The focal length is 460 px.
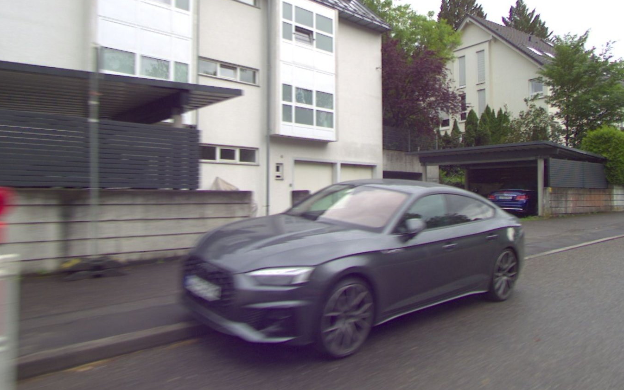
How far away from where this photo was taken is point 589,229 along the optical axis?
1267cm

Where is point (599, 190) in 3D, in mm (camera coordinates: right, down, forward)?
(11679, -210, 18153)

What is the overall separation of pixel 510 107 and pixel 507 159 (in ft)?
30.5

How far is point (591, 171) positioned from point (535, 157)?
9.21 ft

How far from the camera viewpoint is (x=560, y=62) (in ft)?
77.6

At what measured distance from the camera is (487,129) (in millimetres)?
26646

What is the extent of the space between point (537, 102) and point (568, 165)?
9914mm

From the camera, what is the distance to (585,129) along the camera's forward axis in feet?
76.3

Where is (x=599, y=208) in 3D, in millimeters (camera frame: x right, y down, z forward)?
(11641, 465, 18105)

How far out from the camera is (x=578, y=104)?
73.8 ft

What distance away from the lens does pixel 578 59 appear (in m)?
23.6

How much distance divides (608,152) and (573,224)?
7.55 m

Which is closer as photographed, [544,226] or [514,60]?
[544,226]

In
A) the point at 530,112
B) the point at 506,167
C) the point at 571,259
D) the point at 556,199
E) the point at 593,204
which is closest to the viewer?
the point at 571,259

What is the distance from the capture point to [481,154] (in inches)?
742

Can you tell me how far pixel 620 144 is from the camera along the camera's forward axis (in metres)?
19.0

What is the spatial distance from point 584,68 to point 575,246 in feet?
52.0

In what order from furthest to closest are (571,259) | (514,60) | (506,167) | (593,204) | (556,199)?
(514,60), (506,167), (593,204), (556,199), (571,259)

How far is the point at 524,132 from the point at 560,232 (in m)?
15.4

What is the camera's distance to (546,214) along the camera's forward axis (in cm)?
1615

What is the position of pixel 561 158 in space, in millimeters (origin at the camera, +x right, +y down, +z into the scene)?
(9486, -1300, 16798)

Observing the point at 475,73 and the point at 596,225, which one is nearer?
the point at 596,225

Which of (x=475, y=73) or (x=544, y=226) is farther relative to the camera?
(x=475, y=73)
